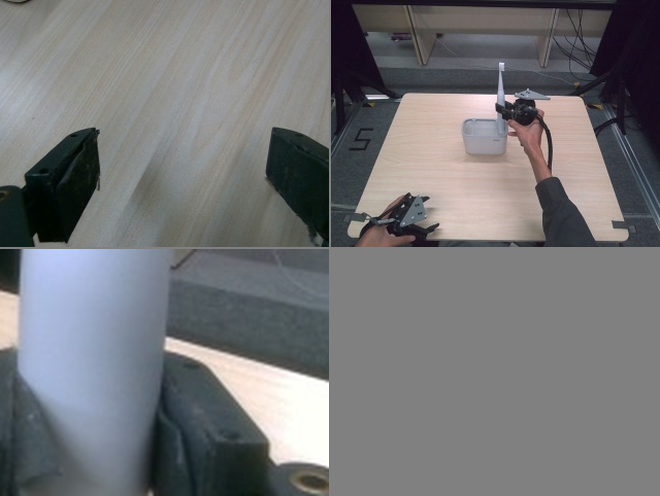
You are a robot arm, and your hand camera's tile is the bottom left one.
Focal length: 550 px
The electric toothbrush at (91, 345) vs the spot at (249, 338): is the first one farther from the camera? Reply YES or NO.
NO.
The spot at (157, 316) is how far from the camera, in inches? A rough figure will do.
The spot at (157, 316) has a depth from the camera of 4 in.
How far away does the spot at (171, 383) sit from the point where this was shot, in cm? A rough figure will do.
The distance from the camera to the spot at (171, 383) is 10 cm.
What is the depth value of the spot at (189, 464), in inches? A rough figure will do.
The spot at (189, 464) sits 3 in from the camera.
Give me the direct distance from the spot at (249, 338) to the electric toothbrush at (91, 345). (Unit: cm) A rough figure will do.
Measured point to point, the spot at (249, 338) and the electric toothbrush at (91, 345) are 175 cm apart.
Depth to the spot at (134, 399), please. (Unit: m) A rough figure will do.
The spot at (134, 399) has a depth from the camera of 0.09 m.
